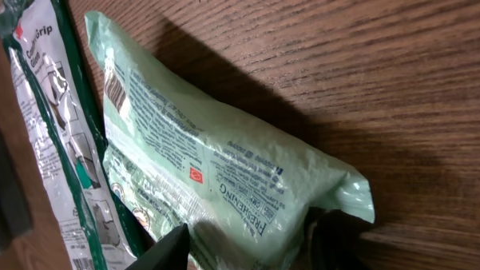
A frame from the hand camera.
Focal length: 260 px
- how far should the hand go to the side and up or down to be in front of the green packet @ column 208, row 170
- 1.3cm to the left and 2.9cm up in the tool frame.
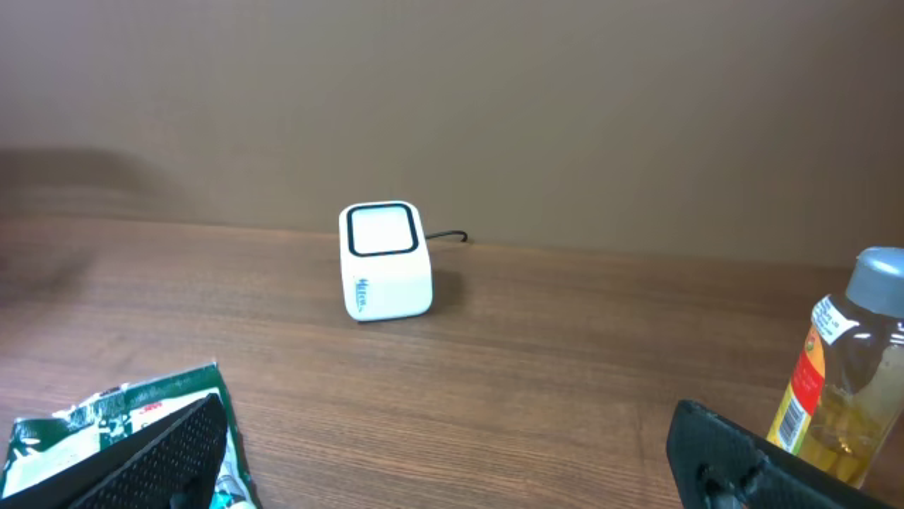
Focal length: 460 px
- how far should the hand go to the side and up or down to be in front of the green packet @ column 51, row 443
- 28.7cm to the left and 19.0cm down in the tool frame.
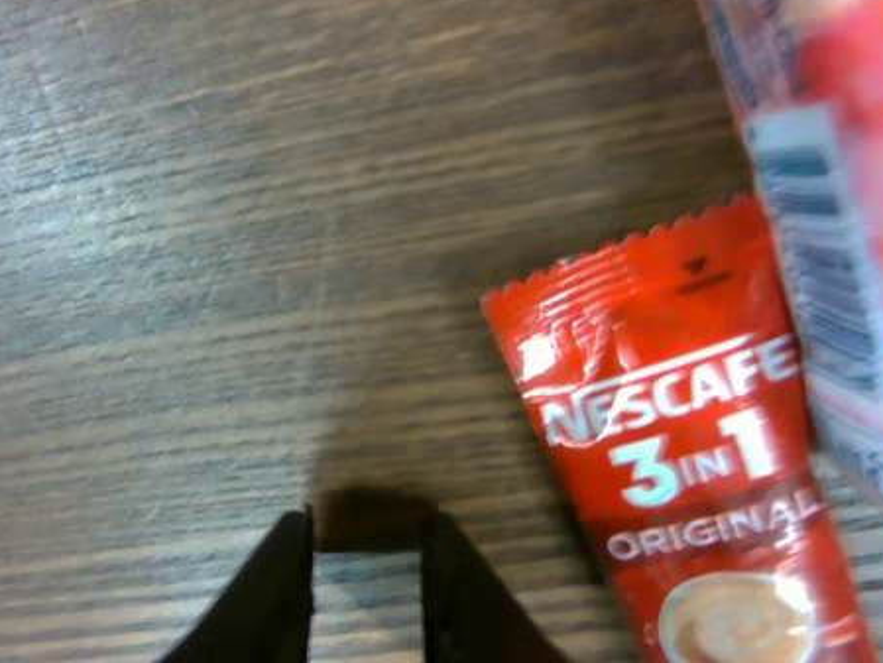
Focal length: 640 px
- how far should the hand go to the side and up or down to be in front of the orange pouch @ column 647, row 347
- 3.4cm to the right and 3.5cm up in the tool frame.
